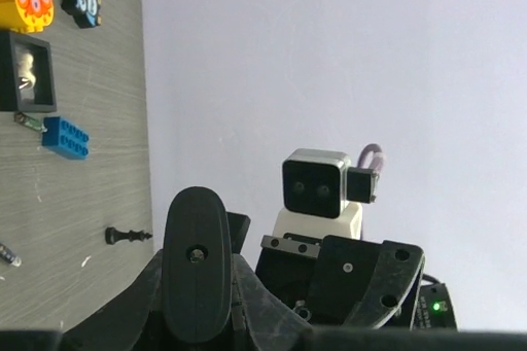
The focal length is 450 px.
Q: What's the distance to the blue brick from the camera position?
A: 46.3 centimetres
Q: Can you estimate how wide the blue brick actually is?
A: 3.6 centimetres
